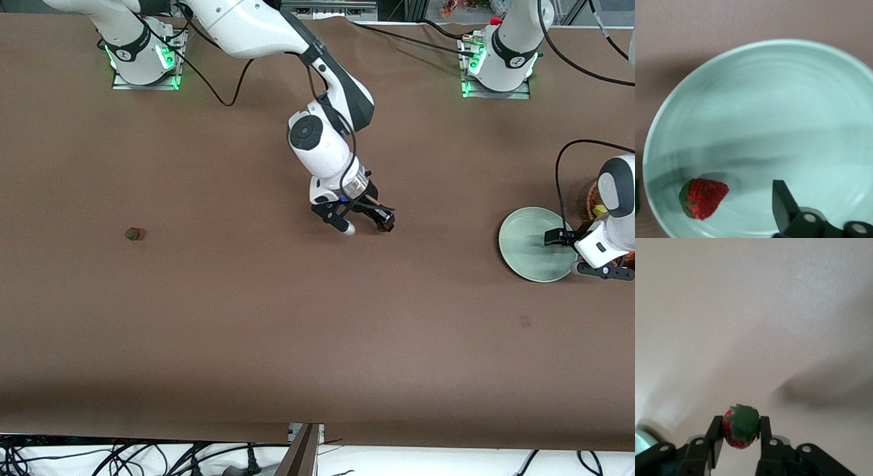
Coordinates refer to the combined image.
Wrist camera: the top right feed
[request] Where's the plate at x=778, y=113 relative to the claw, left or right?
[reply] Right, I think.
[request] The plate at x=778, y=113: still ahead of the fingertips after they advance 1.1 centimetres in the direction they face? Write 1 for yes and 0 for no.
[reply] 1
